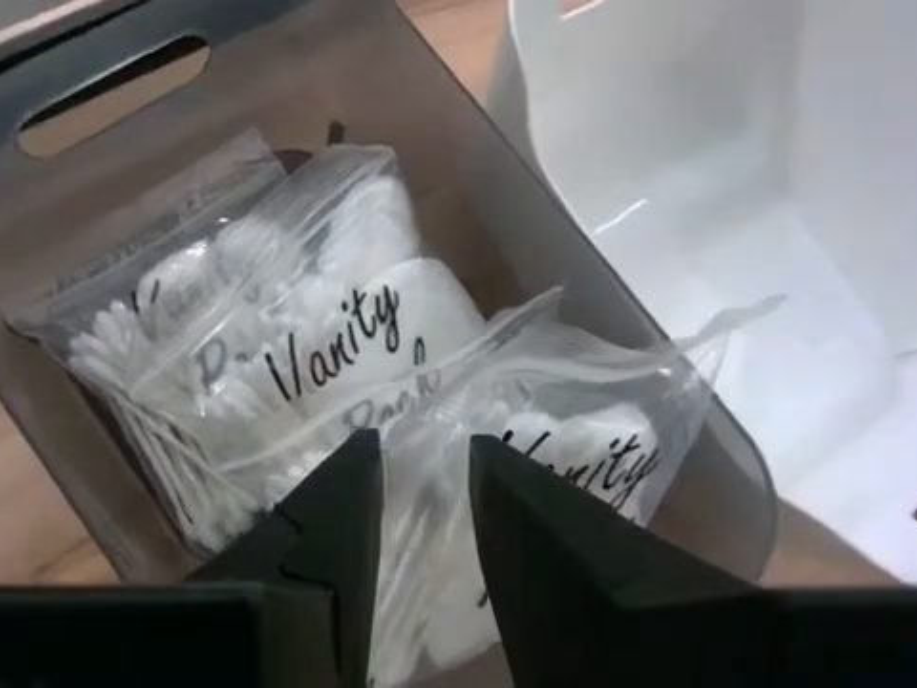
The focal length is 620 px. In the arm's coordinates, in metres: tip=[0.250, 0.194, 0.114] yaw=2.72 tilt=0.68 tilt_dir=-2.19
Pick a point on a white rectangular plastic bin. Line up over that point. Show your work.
White rectangular plastic bin: pixel (744, 130)
Spot straight below the gripper: (351, 504)
Gap right in the picture ≈ 0.165 m
Gap up in the picture ≈ 0.155 m
Picture right, in the arm's axes = (cos(yaw), sin(yaw)) = (cos(2.72), sin(2.72)) = (-0.912, 0.409)
Picture up, in the arm's axes = (-sin(yaw), cos(yaw)) = (-0.409, -0.912)
Move = gap right × picture right + gap up × picture up = 0.165 × (-0.912, 0.409) + 0.155 × (-0.409, -0.912) = (-0.214, -0.074) m
Goal = tip + move = (0.250, 0.194) + (-0.214, -0.074) = (0.036, 0.120) m
Distance to move = √((-0.214)² + (-0.074)²) = 0.226 m
Lined up before moving (within 0.02 m)? 0.226 ≥ 0.02, so no
